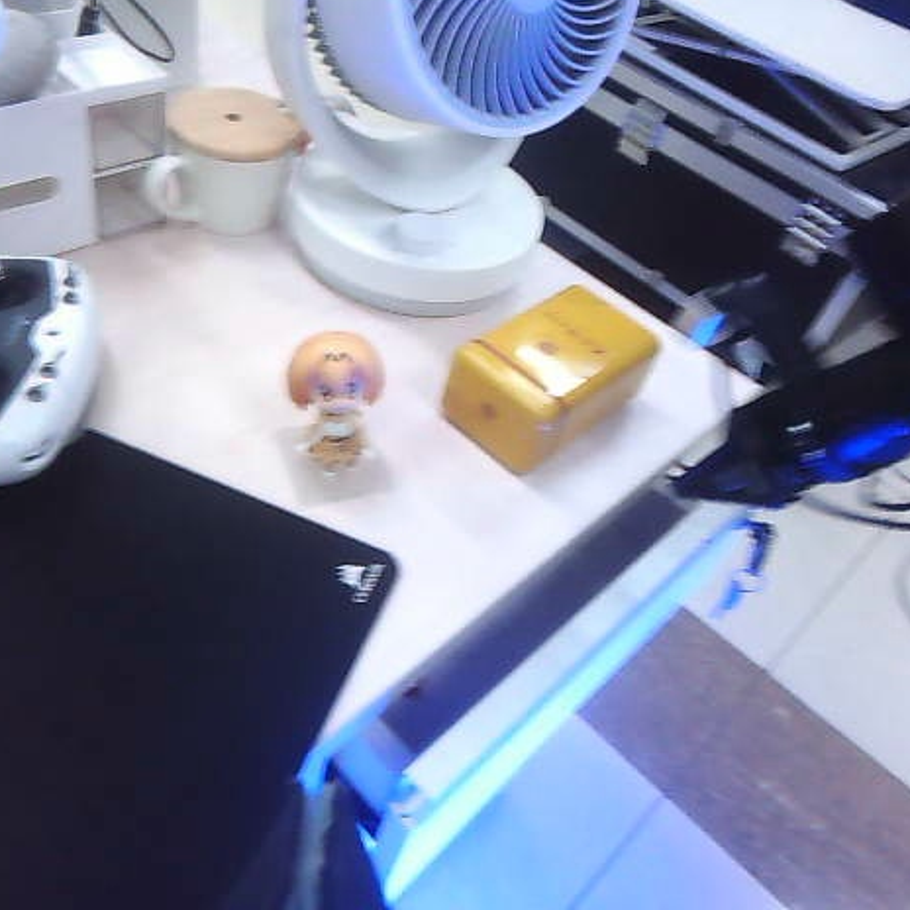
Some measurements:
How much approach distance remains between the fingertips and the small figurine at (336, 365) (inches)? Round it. Approx. 15 in
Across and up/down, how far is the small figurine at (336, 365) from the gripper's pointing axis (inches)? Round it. Left 1 in and down 5 in
